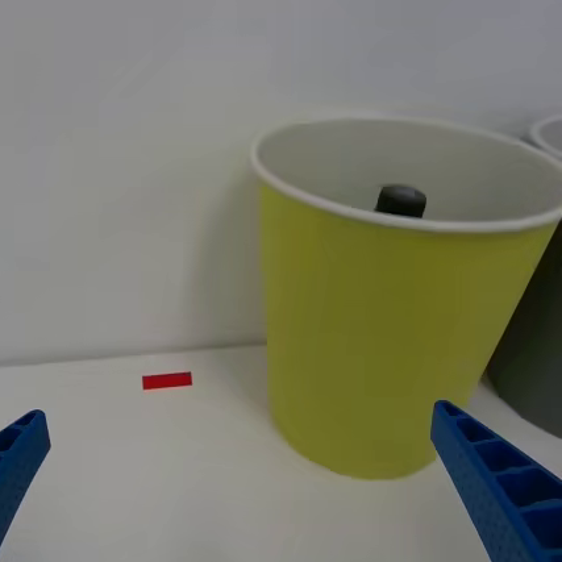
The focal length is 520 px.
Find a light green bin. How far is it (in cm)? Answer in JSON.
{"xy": [384, 336], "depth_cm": 31.4}
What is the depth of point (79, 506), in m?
0.373
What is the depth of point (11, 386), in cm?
47.5
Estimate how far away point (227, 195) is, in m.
0.442
